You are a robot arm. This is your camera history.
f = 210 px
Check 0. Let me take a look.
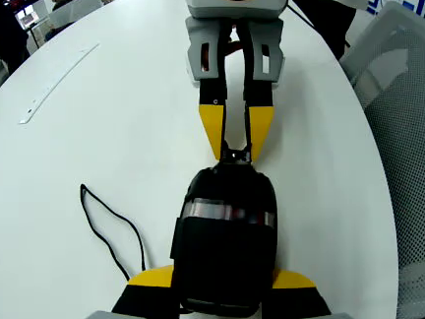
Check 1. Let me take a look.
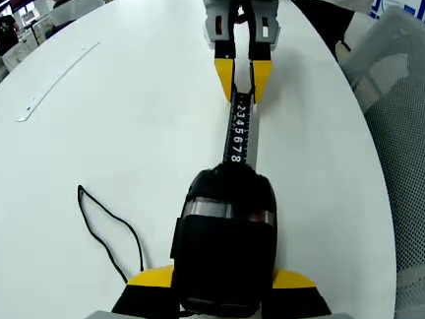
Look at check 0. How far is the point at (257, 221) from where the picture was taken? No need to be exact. 87mm.
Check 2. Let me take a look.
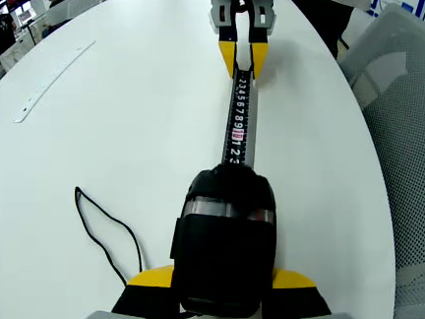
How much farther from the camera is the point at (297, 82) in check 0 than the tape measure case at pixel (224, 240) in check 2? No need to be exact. 188mm.
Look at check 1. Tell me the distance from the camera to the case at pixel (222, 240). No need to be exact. 87mm.
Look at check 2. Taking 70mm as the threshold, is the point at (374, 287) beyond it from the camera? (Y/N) Y.
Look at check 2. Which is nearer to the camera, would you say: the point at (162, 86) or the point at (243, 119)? The point at (243, 119).
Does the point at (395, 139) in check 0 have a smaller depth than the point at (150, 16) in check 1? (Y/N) Y.
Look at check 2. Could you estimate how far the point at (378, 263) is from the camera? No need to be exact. 129mm.
